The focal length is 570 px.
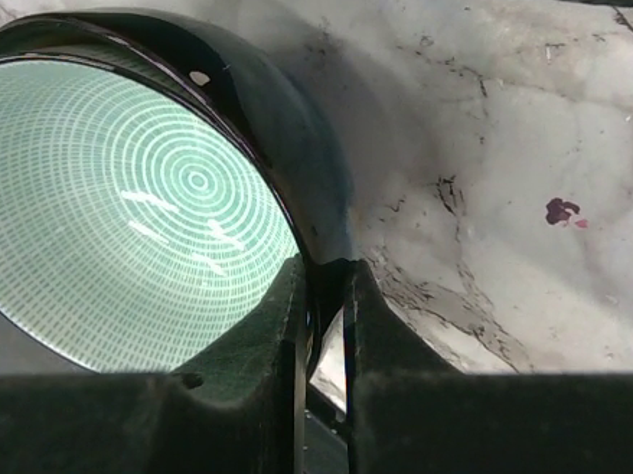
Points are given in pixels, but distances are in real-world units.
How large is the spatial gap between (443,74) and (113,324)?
13.4cm

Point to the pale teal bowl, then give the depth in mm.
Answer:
(108, 209), 195 mm

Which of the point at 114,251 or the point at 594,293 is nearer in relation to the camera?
the point at 594,293

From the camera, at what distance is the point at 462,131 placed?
0.526ft

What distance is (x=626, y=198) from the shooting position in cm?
14.0

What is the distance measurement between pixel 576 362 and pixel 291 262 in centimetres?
9.7

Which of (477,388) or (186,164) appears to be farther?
(186,164)

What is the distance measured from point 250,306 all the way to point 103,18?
0.096m

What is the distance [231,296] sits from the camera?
193mm

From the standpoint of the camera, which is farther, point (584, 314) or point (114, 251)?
point (114, 251)

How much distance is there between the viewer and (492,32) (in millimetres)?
142

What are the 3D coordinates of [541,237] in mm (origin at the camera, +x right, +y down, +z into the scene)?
(65, 0, 160)

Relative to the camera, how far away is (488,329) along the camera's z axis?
18.6cm

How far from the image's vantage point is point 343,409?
255mm

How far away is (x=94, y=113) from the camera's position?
6.66 inches

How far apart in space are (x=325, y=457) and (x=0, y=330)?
12.93 inches

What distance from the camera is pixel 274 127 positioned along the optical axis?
0.415 ft

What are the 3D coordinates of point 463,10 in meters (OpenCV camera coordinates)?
(0.039, -0.060, 0.144)
